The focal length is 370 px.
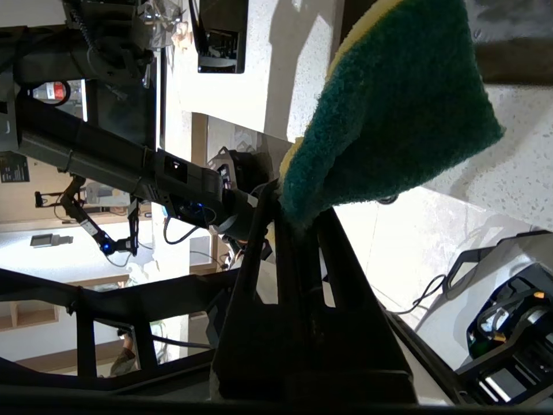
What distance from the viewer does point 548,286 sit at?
2.781ft

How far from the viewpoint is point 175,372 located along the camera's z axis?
24.4 centimetres

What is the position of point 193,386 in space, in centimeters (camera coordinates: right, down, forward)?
(-5.7, 12.2, 25.0)

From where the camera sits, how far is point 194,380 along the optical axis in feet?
0.82

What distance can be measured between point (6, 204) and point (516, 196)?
11.771 ft

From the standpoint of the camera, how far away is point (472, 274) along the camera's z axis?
1.00 metres

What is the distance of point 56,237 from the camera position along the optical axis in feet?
10.15

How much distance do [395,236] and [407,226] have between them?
2.99 inches

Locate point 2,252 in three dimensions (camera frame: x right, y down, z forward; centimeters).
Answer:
(-229.9, 37.4, 296.9)

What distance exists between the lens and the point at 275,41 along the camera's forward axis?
644 mm

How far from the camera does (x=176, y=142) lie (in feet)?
4.50

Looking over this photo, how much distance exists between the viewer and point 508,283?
921mm

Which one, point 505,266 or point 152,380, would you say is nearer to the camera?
point 152,380

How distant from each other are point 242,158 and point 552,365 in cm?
199.4

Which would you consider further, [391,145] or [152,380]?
[152,380]

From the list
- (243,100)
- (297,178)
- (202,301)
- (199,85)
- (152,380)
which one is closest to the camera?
(297,178)

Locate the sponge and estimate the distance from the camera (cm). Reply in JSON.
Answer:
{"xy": [393, 103], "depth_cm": 11.1}

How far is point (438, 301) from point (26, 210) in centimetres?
323.5
